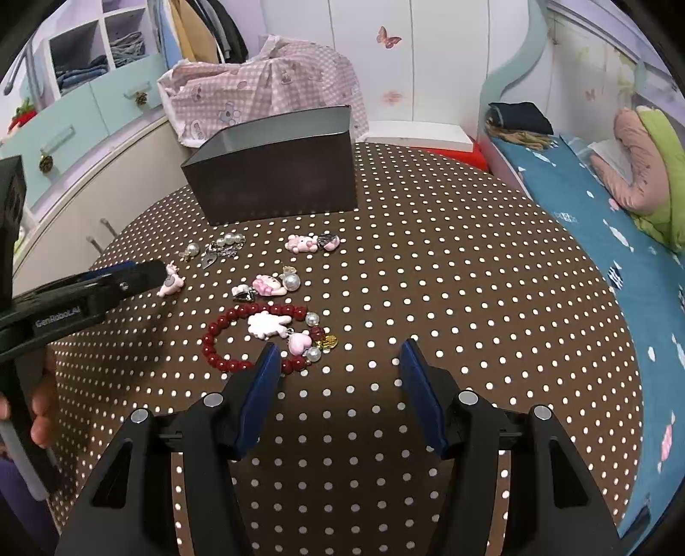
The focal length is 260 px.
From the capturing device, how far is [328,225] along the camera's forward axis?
0.204m

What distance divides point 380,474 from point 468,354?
0.076m

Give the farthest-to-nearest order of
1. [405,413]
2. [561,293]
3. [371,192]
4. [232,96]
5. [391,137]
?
[391,137], [232,96], [371,192], [561,293], [405,413]

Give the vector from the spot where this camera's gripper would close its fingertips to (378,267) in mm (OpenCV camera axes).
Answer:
(25, -48, 41)

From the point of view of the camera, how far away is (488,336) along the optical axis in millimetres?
129

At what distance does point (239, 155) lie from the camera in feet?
0.565

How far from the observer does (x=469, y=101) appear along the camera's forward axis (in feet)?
3.396

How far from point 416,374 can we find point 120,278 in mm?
164

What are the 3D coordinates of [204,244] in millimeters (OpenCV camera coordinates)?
(-118, -36, 214)

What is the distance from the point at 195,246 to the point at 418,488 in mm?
231

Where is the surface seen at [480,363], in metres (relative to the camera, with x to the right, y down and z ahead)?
(0.075, 0.042, 0.121)

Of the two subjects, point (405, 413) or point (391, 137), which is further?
point (391, 137)

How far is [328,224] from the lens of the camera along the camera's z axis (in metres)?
0.205

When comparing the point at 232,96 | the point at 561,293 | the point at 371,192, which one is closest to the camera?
the point at 561,293

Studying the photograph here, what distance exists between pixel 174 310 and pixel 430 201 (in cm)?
22.3

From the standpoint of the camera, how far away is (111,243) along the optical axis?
10.10 inches

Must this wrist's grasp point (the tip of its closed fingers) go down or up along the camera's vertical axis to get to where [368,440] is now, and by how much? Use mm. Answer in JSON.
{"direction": "down", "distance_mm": 35}

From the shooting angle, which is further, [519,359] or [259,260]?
[259,260]

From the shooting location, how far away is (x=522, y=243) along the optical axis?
168 millimetres

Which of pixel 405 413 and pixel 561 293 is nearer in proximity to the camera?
pixel 405 413

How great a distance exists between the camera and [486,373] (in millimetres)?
117

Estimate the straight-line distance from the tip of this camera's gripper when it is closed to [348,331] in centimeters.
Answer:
1.9

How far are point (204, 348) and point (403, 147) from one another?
0.967ft

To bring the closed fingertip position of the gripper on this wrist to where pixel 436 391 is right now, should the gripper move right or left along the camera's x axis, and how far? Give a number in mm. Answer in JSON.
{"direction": "right", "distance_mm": 32}

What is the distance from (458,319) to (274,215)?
167 millimetres

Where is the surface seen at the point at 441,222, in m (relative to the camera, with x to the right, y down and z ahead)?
(0.080, -0.049, 0.191)

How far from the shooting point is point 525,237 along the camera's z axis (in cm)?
17.1
